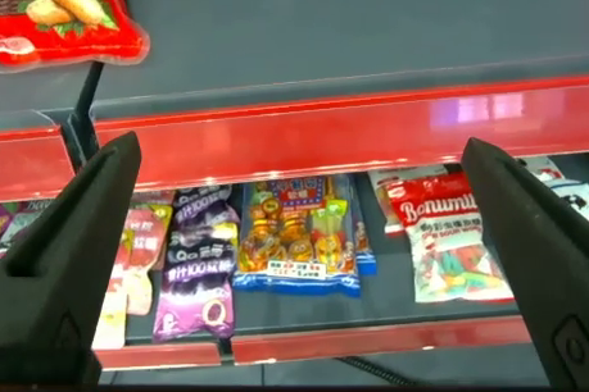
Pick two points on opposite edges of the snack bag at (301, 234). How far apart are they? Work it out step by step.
Physical size ≈ 14.6 cm
Endpoints: (242, 232), (353, 237)
Size in pixels = √((353 - 242)² + (237 - 232)²) = 111 px
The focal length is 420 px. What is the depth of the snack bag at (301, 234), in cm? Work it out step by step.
Distance from the camera = focal length · physical size / size in pixels = 420 · 14.6 / 111 = 55.2 cm
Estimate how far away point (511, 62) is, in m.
0.20
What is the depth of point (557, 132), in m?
0.21
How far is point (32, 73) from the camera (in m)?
0.23
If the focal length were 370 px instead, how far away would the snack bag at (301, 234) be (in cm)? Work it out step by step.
Distance from the camera = focal length · physical size / size in pixels = 370 · 14.6 / 111 = 48.7 cm
